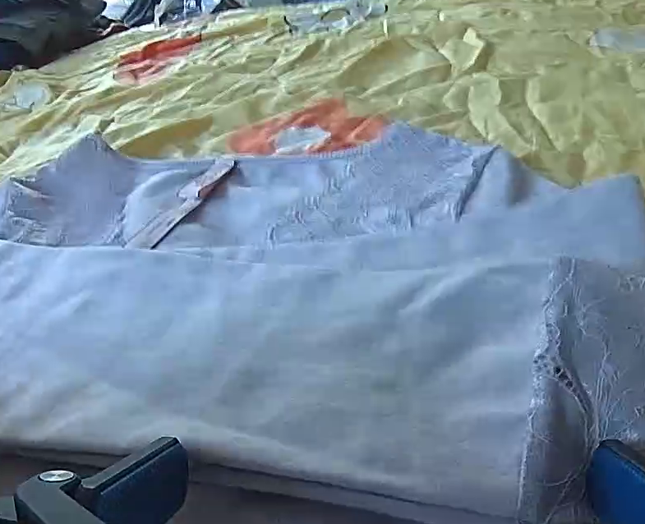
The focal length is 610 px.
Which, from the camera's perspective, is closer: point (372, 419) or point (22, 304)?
point (372, 419)

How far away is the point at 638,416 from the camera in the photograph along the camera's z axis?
13.9 cm

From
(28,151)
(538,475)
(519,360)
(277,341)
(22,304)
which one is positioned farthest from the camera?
(28,151)

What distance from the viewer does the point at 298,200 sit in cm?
29.1

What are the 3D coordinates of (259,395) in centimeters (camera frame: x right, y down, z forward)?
(-2.0, 4.1, 18.7)

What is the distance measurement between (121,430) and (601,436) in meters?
0.140

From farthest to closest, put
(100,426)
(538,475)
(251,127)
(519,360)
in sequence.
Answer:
(251,127) → (100,426) → (519,360) → (538,475)

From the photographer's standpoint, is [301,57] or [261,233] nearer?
[261,233]

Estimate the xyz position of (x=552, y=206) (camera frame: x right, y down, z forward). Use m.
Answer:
(0.088, -0.022, 0.223)

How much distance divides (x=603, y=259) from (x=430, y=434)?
0.302 ft

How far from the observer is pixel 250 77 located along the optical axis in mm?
477

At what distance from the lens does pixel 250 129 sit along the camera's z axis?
0.384m

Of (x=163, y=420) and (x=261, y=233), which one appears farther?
(x=261, y=233)

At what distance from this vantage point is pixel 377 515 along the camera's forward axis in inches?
5.74

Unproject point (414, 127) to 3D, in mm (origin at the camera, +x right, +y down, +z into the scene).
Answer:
(47, -71, 315)

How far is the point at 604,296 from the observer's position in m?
0.171

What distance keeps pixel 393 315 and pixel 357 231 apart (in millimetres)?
63

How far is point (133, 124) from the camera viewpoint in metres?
0.433

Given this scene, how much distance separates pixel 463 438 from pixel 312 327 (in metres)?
0.078

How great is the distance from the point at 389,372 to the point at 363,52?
1.231 ft

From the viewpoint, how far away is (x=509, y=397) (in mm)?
151

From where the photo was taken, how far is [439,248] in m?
0.231

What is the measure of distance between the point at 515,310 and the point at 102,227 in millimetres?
219
